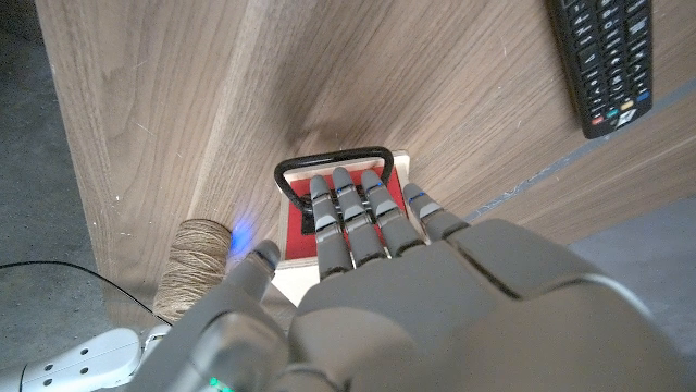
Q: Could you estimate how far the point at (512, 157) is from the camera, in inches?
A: 10.9 in from the camera.
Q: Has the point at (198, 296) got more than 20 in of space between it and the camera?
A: no
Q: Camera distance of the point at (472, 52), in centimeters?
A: It's roughly 18.7 cm from the lens.
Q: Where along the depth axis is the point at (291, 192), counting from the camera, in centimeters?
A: I'd estimate 21.4 cm.
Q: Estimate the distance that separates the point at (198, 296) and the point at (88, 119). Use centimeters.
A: Best guess: 18.9 cm.
